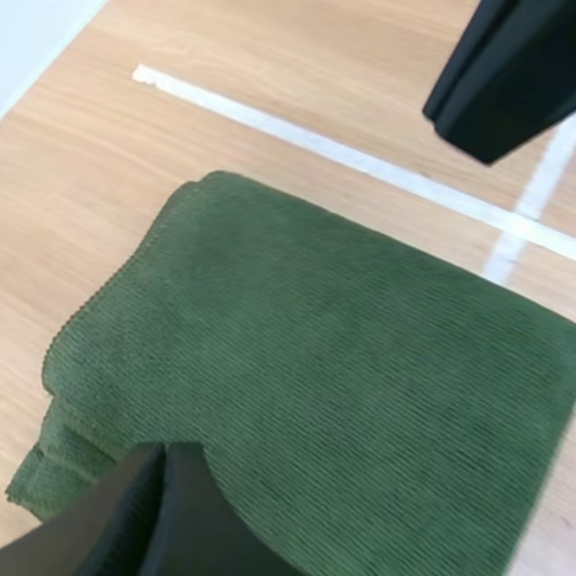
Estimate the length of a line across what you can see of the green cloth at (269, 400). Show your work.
Actual size ~ 19.8 cm
Edge pixels: (74, 316), (529, 512)
Size in the image = sqrt((529 - 74)**2 + (512 - 316)**2) = 495 px
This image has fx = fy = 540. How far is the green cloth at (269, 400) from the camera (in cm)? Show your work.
Distance from the camera = focal length * actual size / size in the image = 540 * 19.8 / 495 = 21.6 cm
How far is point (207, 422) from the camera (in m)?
0.225
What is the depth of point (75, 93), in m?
0.340
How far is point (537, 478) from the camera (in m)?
0.197
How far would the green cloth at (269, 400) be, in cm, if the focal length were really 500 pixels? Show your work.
Distance from the camera = focal length * actual size / size in the image = 500 * 19.8 / 495 = 20.0 cm
